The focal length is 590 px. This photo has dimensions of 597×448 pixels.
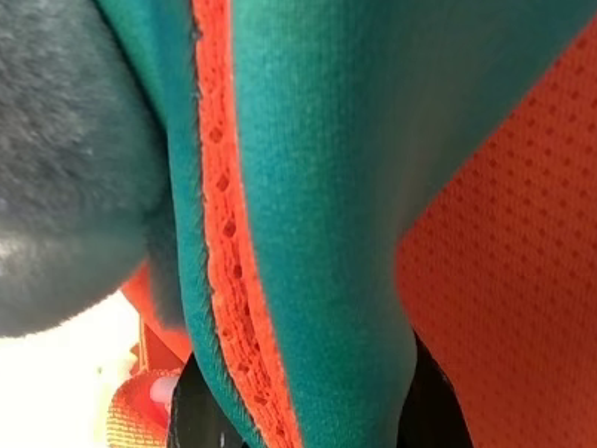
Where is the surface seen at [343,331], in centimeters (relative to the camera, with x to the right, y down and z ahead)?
(0.5, 1.2, 6.2)

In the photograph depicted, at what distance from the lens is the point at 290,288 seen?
0.060 meters

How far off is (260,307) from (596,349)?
10.6 centimetres

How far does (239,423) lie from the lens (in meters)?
0.073

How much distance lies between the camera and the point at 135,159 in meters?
0.067

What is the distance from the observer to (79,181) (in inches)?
2.52

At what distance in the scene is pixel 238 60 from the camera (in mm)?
52

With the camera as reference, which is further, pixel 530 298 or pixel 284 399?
pixel 530 298

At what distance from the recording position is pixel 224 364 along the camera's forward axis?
0.069 m

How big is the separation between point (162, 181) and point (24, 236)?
0.68 inches

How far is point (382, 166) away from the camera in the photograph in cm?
5.9

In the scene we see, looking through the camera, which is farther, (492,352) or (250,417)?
(492,352)

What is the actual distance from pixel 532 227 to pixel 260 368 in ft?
0.302

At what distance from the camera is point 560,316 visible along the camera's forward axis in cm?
14.0

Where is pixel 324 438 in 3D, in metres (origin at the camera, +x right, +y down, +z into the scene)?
(0.003, 0.025, 0.068)

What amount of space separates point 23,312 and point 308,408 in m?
0.034

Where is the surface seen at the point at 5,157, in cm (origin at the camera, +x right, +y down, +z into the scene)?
(-3.1, -0.7, 6.0)

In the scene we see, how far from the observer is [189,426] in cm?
7.8
